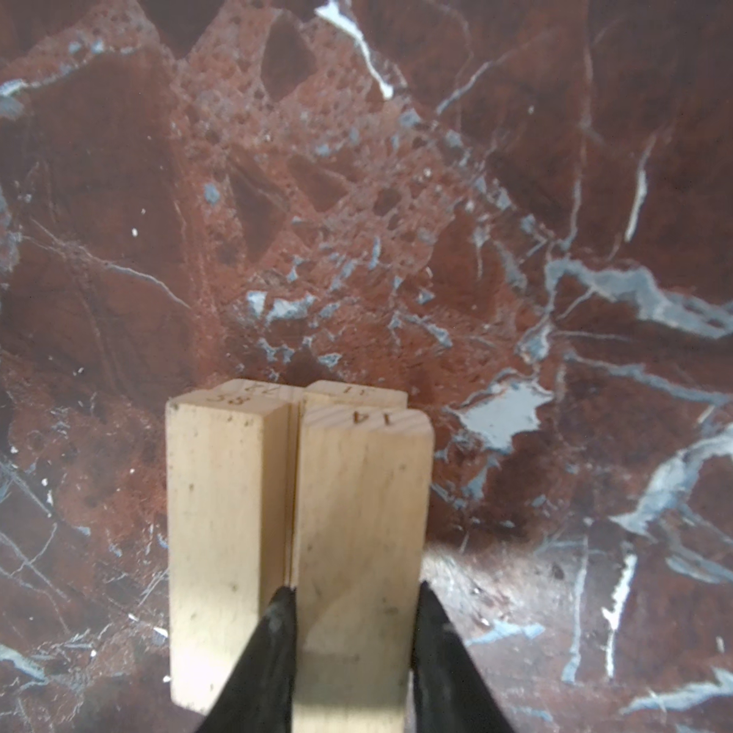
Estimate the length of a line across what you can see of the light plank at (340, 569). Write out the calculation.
Real size: about 2.4 cm
Endpoints: (296, 567), (418, 575)
Apparent size = sqrt((418 - 296)^2 + (575 - 567)^2) = 122 px
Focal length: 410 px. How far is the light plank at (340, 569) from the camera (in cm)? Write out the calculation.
Depth = focal length * real size / apparent size = 410 * 2.4 / 122 = 8.1 cm
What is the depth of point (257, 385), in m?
0.113
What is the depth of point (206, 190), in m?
0.114
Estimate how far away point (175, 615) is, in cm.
10.2
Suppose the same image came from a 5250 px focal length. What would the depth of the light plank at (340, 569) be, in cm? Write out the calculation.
Depth = focal length * real size / apparent size = 5250 * 2.4 / 122 = 103.3 cm
